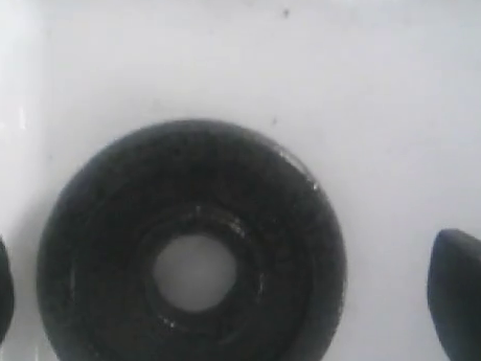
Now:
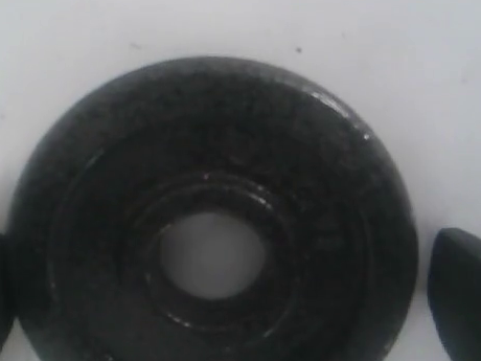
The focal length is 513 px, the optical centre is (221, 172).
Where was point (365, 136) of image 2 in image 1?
[314, 187]
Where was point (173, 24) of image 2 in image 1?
[178, 98]
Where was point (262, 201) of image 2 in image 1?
[238, 230]
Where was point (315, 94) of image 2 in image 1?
[281, 154]
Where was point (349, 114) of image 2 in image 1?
[304, 170]
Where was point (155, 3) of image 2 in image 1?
[166, 83]
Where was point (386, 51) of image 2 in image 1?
[328, 127]
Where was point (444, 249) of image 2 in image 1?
on the gripper
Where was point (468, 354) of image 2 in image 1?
on the gripper
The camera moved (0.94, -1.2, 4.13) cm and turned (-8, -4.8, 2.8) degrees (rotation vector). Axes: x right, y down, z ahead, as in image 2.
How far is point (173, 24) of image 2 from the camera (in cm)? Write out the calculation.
Same point in image 1: (178, 98)
Lens distortion: small
Without the rotation = (178, 98) rotated by (8, 4.8, -2.8) degrees = (215, 25)
Disparity in x = 215 − 173 = 42 px
Pixels from centre = 215 − 221 = -6 px
Depth = (focal length × move right − pixels from centre × move ahead) ÷ disparity = (513 × 0.94 − (-6) × 4.13) ÷ 42 = (482.22 − (-24.78)) ÷ 42 = 507 ÷ 42 = 12.1 cm
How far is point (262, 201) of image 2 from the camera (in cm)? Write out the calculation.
Same point in image 1: (238, 230)
Lens distortion: small
Without the rotation = (238, 230) rotated by (8, 4.8, -2.8) degrees = (282, 156)
Disparity in y = 156 − 201 = -45 px
Pixels from centre = 156 − 172 = -16 px
Depth = (focal length × move down − pixels from centre × move ahead) ÷ disparity = (513 × (-1.2) − (-16) × 4.13) ÷ (-45) = (-615.6 − (-66.08)) ÷ (-45) = -549.52 ÷ (-45) = 12.2 cm
